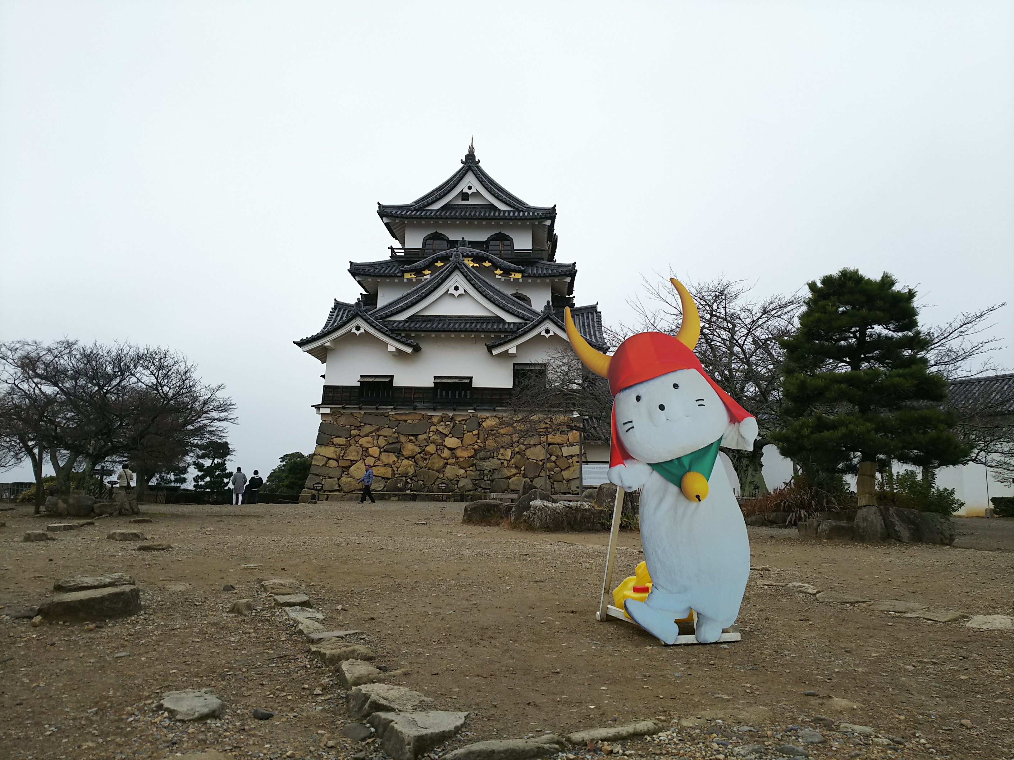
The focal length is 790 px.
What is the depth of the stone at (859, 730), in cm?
225.4
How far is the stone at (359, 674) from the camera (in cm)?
280.2
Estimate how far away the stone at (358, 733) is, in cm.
224.5
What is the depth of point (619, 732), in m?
2.330
